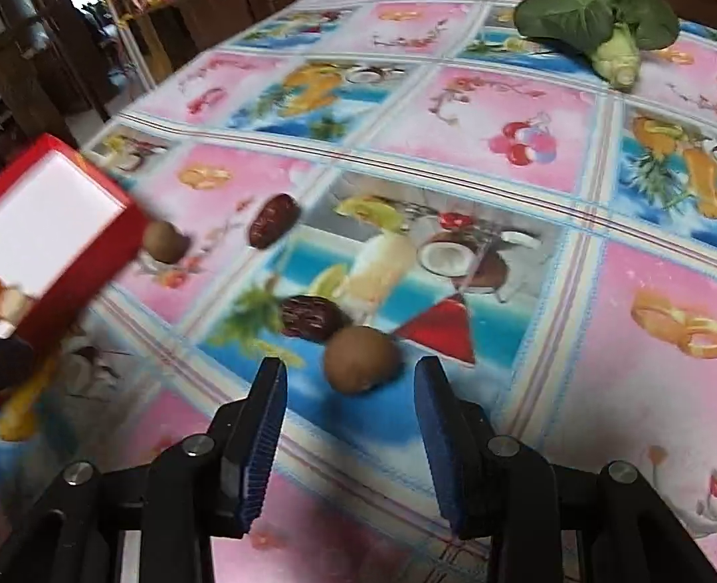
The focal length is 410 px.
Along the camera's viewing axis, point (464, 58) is 30 centimetres out.
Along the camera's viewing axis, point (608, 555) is 5 centimetres out.
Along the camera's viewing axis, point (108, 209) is 26 centimetres out.
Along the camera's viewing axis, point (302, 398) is 15 centimetres out.
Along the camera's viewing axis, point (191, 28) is 137 centimetres out.
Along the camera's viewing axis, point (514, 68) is 28 centimetres out.
